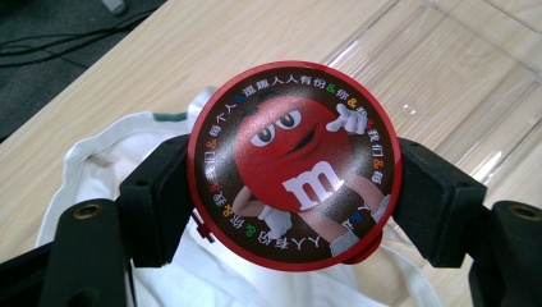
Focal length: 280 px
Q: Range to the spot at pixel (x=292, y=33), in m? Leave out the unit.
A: 0.35
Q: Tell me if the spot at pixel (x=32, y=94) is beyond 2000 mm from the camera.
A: No.
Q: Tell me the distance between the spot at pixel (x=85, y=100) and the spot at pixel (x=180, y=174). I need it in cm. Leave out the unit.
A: 37
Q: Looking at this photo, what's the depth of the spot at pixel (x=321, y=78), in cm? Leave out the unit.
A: 7
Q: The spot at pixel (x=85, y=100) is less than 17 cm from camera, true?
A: No.
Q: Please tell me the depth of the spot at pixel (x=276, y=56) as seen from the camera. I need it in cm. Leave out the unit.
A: 34
